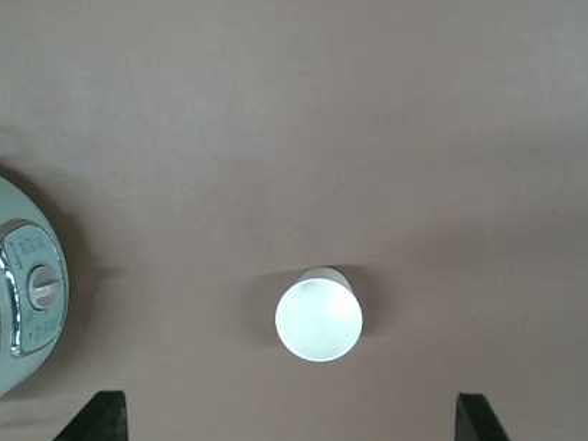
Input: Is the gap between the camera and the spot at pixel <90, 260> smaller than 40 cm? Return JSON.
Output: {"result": false}
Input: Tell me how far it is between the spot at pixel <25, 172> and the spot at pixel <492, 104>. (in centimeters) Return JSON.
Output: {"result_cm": 47.6}
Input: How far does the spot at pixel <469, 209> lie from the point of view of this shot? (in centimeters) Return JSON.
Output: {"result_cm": 55.0}
